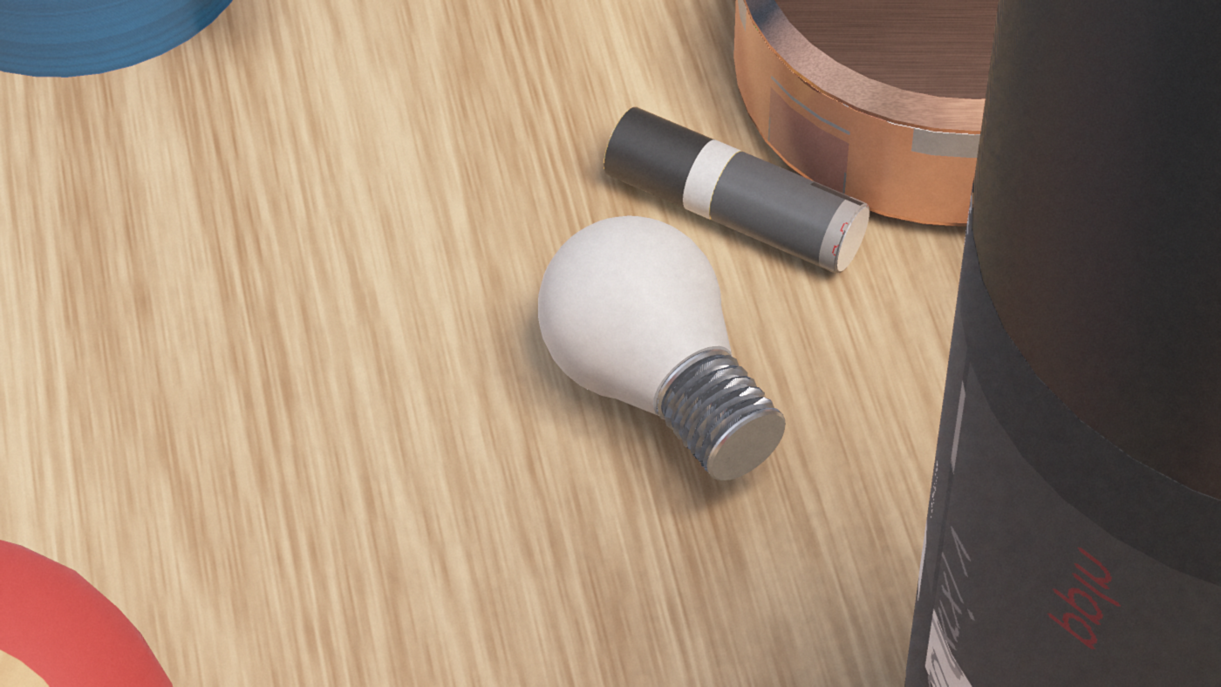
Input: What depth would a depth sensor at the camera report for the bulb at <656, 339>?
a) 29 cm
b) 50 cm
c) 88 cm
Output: b)
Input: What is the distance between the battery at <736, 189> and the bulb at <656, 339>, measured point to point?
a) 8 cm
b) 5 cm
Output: b)
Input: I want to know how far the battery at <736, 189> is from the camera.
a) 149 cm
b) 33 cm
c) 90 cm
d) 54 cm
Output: d)
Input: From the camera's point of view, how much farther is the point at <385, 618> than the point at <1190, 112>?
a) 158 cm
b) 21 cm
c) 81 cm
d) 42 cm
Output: b)
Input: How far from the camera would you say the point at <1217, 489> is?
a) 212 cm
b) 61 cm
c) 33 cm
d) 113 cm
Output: c)
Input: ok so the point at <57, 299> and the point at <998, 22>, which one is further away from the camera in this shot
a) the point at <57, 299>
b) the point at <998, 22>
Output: a)
